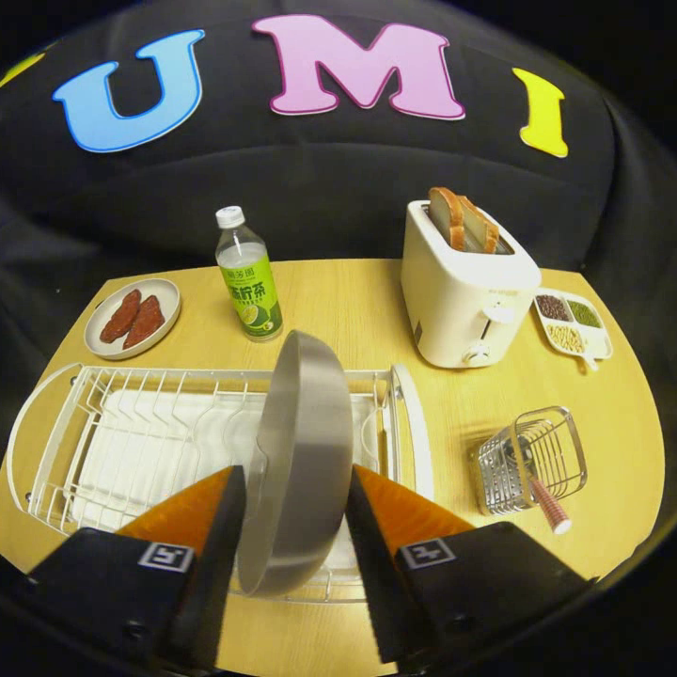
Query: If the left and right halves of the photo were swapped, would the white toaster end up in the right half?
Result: No.
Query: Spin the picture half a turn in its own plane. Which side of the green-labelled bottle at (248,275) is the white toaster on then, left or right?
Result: Left.
